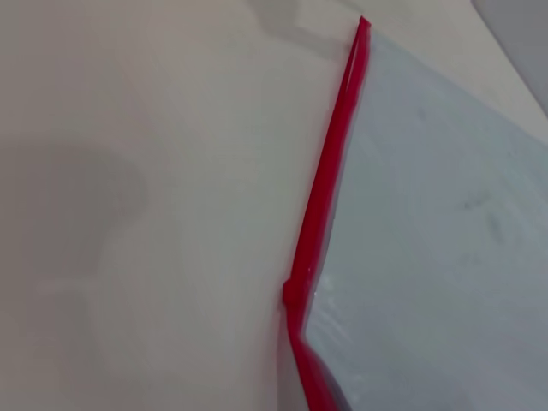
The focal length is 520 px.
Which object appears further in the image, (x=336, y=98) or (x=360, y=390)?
(x=336, y=98)

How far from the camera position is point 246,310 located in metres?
0.213

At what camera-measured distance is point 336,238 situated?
25.7cm

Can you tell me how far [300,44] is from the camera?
333 mm

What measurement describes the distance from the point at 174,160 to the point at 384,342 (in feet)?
0.416

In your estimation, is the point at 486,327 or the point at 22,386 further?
the point at 486,327

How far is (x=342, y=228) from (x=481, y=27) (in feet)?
1.036

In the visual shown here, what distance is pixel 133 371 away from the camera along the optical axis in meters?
0.181

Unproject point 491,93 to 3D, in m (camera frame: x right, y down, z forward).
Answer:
(0.169, -0.090, 0.416)

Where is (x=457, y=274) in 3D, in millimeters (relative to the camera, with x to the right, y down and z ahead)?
(96, 37, 282)

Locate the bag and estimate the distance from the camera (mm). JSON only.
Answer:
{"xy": [444, 214], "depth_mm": 305}

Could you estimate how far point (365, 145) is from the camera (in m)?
0.307

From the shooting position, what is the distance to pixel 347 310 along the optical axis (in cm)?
23.6

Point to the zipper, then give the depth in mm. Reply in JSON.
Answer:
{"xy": [330, 163], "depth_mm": 284}

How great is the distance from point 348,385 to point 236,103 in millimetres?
152

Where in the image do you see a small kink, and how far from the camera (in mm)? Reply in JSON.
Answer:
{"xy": [293, 295], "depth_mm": 227}

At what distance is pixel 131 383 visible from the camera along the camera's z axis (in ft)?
0.586

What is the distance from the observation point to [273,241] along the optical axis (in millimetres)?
239

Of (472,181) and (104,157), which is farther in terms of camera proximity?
(472,181)

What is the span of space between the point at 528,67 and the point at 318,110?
0.252 m
